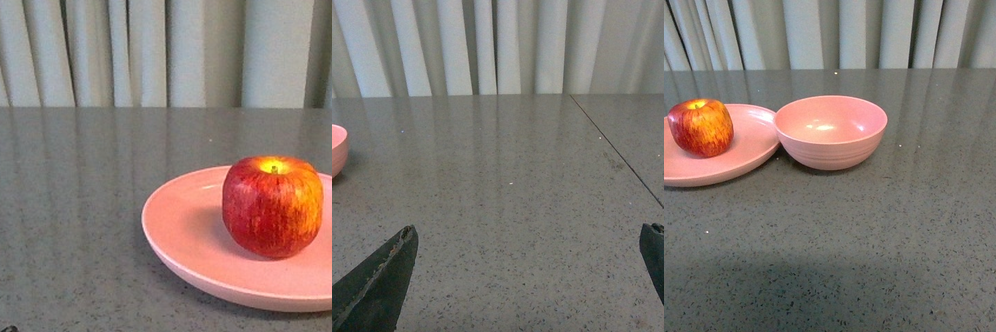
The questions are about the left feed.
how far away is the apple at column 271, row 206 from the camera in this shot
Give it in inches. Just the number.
11.6

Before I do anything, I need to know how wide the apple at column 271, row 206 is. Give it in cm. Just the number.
6.5

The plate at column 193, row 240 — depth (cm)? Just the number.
35.3

